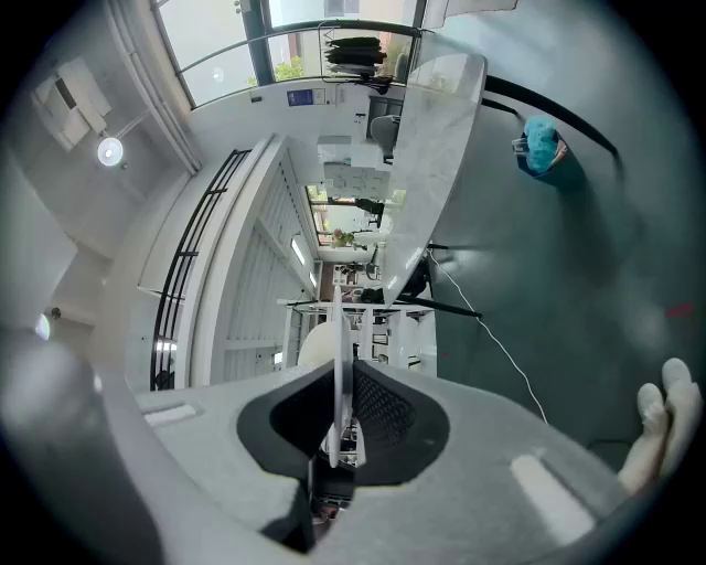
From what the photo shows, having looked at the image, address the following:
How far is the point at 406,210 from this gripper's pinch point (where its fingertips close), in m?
0.743

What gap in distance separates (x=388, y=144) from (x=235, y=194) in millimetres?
2178

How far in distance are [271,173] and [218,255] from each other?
1.737 meters

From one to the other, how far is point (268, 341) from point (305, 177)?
392.3 cm

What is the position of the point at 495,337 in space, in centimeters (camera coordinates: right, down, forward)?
(96.8, 37.5, 86.2)

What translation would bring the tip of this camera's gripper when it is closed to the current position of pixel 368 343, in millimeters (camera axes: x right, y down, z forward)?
(216, 622, 1597)

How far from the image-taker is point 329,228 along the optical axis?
5.868 meters

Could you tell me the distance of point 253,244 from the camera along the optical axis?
2651mm

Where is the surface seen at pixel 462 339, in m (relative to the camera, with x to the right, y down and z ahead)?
(0.956, 0.497, 1.206)

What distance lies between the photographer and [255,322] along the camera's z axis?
2.821 meters

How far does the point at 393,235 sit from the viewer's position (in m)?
0.911

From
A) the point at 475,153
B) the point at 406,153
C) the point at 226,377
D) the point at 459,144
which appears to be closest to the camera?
the point at 459,144

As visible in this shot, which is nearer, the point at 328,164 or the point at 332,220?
the point at 328,164

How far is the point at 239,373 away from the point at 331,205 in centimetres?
480.9

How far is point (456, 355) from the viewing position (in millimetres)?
1263

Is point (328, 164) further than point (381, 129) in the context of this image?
Yes

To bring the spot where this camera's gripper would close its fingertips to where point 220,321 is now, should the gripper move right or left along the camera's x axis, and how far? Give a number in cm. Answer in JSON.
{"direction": "left", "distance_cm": 147.5}

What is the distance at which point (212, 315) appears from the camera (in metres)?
1.545

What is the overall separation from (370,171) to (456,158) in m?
3.408

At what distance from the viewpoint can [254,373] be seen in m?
2.711

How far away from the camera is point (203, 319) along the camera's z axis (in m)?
1.521

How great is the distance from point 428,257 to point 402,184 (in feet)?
4.586

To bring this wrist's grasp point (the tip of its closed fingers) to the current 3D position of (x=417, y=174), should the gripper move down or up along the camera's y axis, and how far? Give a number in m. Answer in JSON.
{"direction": "up", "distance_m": 0.458}

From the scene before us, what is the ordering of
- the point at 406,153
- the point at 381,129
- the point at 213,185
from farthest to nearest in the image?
the point at 213,185, the point at 381,129, the point at 406,153

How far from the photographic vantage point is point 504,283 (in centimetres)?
83.6

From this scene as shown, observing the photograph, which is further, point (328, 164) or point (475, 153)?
point (328, 164)

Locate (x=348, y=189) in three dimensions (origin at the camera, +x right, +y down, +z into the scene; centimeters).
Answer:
(-3.1, -210.1, 355.8)
